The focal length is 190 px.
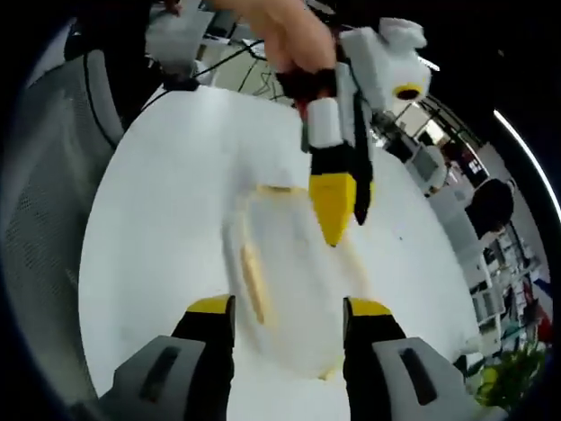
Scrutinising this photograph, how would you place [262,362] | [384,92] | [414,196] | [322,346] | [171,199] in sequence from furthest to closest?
[414,196]
[171,199]
[322,346]
[262,362]
[384,92]

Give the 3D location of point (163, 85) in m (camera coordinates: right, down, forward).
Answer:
(-0.313, -0.334, 0.352)

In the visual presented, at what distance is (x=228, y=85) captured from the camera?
86.0 centimetres

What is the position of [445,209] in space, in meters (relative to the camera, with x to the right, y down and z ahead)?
(0.858, -0.013, 0.718)

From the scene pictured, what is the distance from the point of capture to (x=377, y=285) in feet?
0.896

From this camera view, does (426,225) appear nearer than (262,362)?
No

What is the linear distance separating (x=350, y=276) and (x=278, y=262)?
11.8 centimetres

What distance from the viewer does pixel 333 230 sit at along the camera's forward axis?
0.118 meters

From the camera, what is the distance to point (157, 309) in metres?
0.134

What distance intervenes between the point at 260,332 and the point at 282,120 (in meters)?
0.483

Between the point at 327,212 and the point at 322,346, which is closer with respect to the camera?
the point at 327,212

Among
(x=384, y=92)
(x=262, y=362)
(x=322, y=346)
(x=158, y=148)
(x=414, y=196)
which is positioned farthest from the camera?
(x=414, y=196)

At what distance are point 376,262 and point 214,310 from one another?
1.005ft

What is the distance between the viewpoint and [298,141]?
43.3 cm

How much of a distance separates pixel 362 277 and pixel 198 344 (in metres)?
0.275

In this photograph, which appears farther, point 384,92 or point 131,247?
point 131,247

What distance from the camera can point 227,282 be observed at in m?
0.184

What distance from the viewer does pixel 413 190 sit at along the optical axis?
0.720 m

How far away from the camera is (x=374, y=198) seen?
0.447 metres

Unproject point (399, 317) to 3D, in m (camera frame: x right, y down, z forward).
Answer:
(0.210, 0.190, 0.249)

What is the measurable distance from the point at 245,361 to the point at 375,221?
1.195ft

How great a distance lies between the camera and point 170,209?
0.201 meters

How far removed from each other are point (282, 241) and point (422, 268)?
1.305 feet
